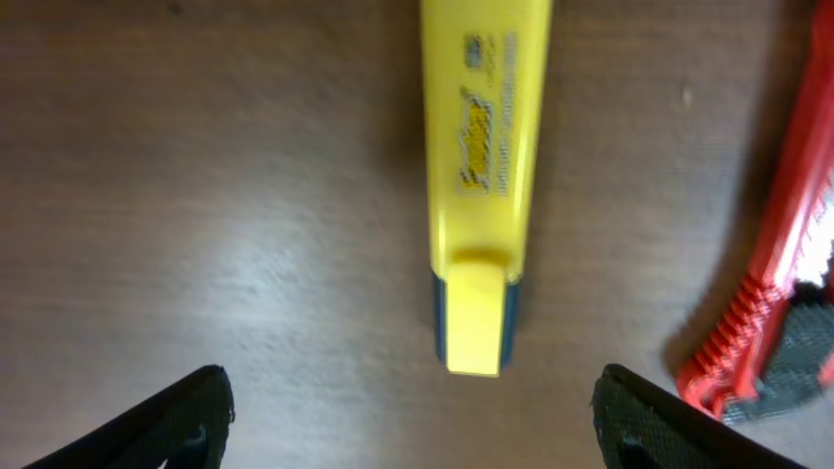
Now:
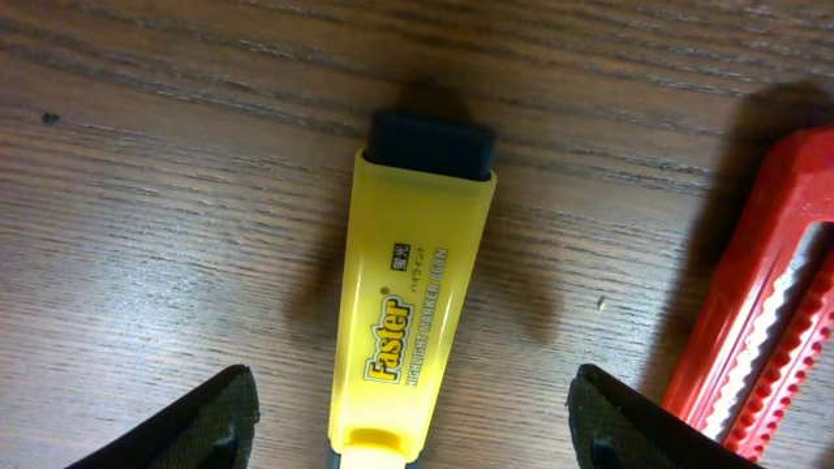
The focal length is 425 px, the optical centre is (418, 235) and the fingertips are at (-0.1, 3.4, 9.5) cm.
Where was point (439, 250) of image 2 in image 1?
[508, 35]
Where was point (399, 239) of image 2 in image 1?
[468, 29]
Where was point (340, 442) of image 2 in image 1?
[443, 267]
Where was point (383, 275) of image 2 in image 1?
[459, 73]
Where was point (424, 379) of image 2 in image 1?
[512, 186]
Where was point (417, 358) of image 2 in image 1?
[503, 164]
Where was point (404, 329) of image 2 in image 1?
[487, 133]
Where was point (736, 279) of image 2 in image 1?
out of view
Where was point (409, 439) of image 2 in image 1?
[507, 254]
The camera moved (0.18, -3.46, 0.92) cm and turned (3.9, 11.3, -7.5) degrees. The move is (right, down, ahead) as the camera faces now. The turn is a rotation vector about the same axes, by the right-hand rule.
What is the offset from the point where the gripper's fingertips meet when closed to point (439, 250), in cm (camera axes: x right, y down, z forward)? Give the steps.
Same point in image 1: (508, 35)
Lens distortion: small
Without the rotation = (508, 35) rotated by (-3.9, -11.3, 7.5) degrees = (444, 81)
Shift in y = 81 - 250 = -169 px
Pixels from centre = 81 - 235 = -154 px
Depth = (focal length * move down - pixels from centre * move ahead) / shift = (425 * (-3.46) - (-154) * 0.92) / (-169) = (-1470.5 - (-141.68)) / (-169) = -1328.82 / (-169) = 7.9 cm
Right of the camera = (x - centre x) * depth / focal length = (439 - 418) * 7.9 / 425 = 0.4 cm
Down from the camera = (y - centre y) * depth / focal length = (250 - 235) * 7.9 / 425 = 0.3 cm
From the fingertips = (right, down, depth) - fingertips = (0.4, 0.3, 7.9) - (-0.1, 3.4, 9.5) = (0.5, -3.1, -1.6) cm
Between the fingers? no
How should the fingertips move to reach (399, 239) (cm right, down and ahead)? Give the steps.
Same point in image 1: (468, 29)
Lens distortion: small
Without the rotation = (468, 29) rotated by (-3.9, -11.3, 7.5) degrees = (407, 68)
Shift in y = 68 - 239 = -171 px
Pixels from centre = 68 - 235 = -167 px
Depth = (focal length * move down - pixels from centre * move ahead) / shift = (425 * (-3.46) - (-167) * 0.92) / (-171) = (-1470.5 - (-153.64)) / (-171) = -1316.86 / (-171) = 7.7 cm
Right of the camera = (x - centre x) * depth / focal length = (399 - 418) * 7.7 / 425 = -0.3 cm
Down from the camera = (y - centre y) * depth / focal length = (239 - 235) * 7.7 / 425 = 0.1 cm
From the fingertips = (right, down, depth) - fingertips = (-0.3, 0.1, 7.7) - (-0.1, 3.4, 9.5) = (-0.2, -3.3, -1.8) cm
Between the fingers? no
